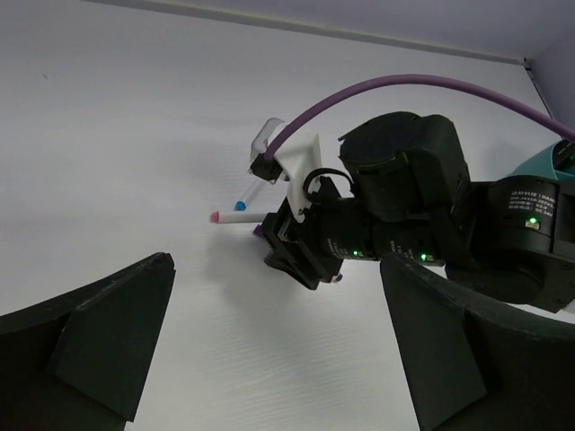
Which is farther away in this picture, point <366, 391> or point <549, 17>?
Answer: Point <549, 17>.
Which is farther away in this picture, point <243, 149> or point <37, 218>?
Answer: Point <243, 149>.
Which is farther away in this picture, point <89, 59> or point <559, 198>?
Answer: Point <89, 59>.
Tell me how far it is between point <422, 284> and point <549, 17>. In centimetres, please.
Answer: 90.6 centimeters.
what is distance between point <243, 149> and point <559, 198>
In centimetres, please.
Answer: 34.1 centimeters.
